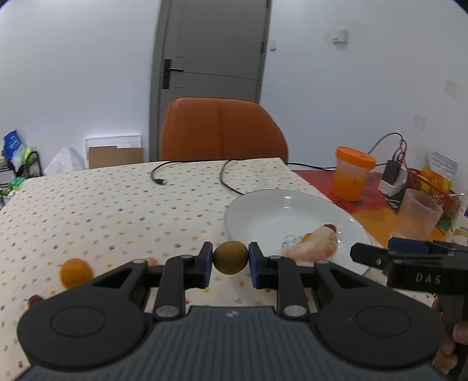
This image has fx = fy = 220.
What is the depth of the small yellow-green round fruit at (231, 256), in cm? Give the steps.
Real span ≈ 2.4 cm
Edge pixels: (218, 270), (243, 244)
Span in pixels = √((243 - 218)² + (270 - 244)²) = 36 px
Distance = focal length · real span / span in pixels = 220 · 2.4 / 36 = 14.7 cm
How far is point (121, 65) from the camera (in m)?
1.225
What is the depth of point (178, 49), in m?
1.305
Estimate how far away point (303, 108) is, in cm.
122.8
